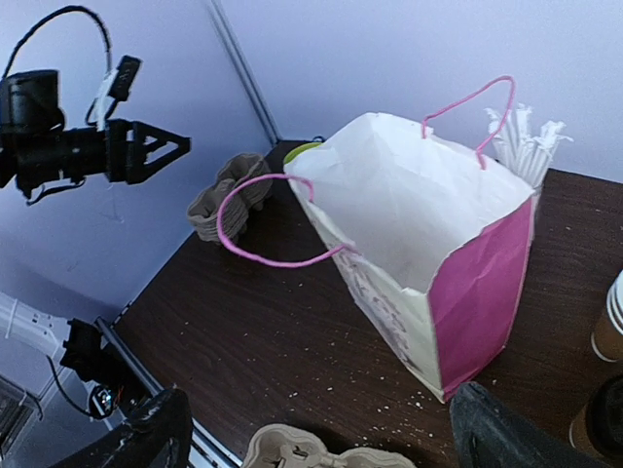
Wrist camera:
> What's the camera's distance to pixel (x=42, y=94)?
23.0 centimeters.
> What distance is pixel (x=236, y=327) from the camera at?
The depth is 54.1 centimeters.
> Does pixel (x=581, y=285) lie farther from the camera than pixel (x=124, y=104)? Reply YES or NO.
NO
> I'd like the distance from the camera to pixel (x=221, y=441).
Close to 39.9 centimeters.
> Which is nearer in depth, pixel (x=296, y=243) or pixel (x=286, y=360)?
Pixel (x=286, y=360) is in front.
